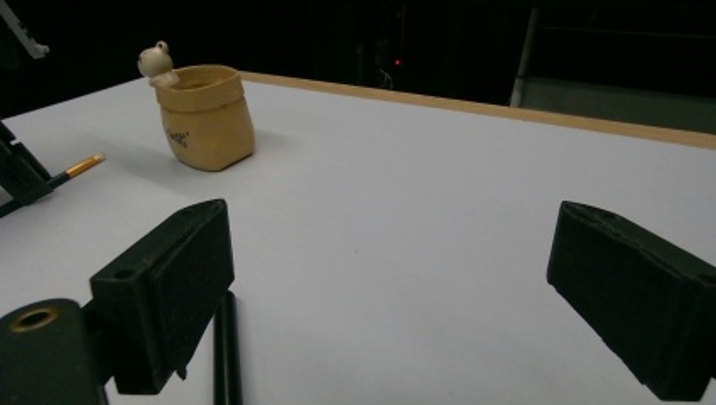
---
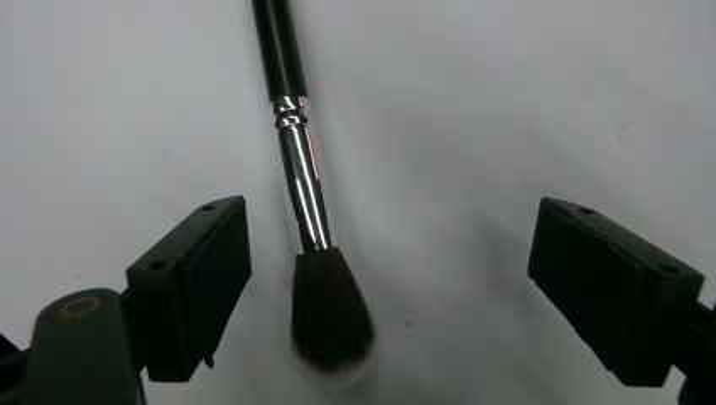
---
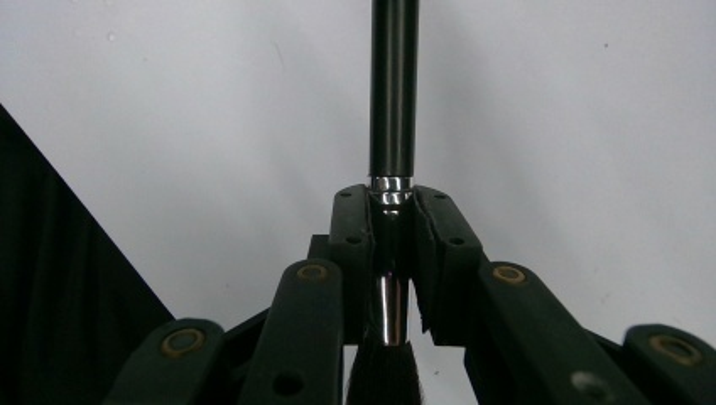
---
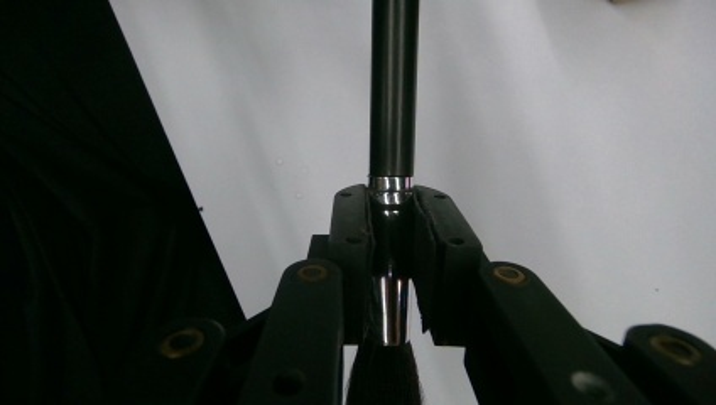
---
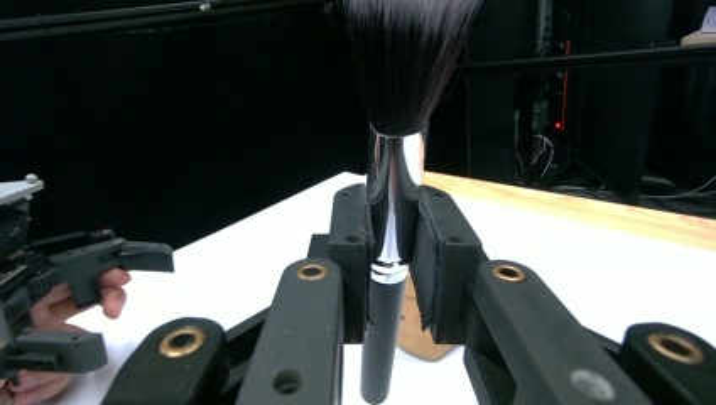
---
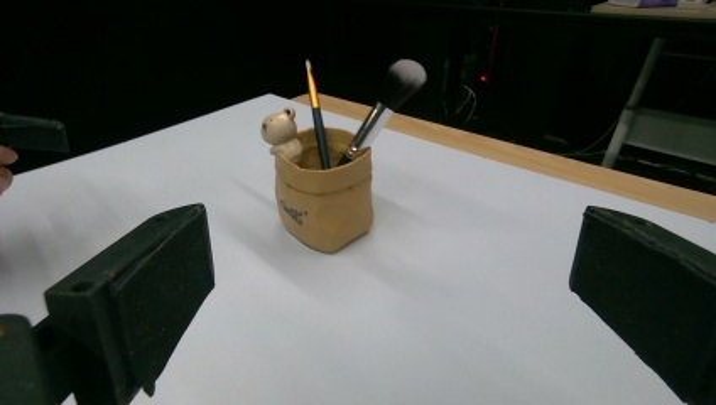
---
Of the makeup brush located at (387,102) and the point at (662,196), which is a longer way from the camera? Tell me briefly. My answer is the point at (662,196).
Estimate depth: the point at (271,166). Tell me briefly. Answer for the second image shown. It's roughly 11.8cm from the lens.
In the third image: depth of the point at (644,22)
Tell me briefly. The camera is 16.4cm from the point at (644,22).
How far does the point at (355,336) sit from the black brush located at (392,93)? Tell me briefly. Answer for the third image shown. My estimate is 5.2cm.
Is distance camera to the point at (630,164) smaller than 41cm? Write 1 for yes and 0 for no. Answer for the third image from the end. 1
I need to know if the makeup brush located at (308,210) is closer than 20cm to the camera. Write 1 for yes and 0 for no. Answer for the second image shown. 1
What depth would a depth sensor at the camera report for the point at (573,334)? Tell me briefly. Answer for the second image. Depth: 10.9cm.
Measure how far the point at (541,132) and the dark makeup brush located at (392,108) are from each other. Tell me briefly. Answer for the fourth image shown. 16.8cm or so.
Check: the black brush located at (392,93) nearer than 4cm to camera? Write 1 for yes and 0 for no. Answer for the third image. 0
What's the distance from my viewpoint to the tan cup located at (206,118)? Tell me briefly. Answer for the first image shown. It's roughly 30.7cm from the lens.
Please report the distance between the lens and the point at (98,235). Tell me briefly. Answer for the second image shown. It's about 12.0cm away.
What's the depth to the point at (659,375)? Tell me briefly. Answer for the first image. It's roughly 6.7cm from the lens.
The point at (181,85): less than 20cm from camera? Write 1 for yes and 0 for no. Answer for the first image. 0
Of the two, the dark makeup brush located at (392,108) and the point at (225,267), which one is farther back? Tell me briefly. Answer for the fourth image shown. Farther: the point at (225,267)
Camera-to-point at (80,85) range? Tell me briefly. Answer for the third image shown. Approximately 16.1cm.
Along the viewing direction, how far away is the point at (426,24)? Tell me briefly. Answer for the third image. Its depth is about 16.1cm.
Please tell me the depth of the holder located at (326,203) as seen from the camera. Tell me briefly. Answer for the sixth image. 26.7cm from the camera.
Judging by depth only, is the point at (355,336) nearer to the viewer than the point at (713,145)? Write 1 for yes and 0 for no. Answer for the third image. 1
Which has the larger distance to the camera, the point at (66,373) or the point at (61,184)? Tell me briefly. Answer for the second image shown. The point at (61,184) is further.
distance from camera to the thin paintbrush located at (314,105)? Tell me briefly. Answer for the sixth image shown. Looks like 30.6cm.
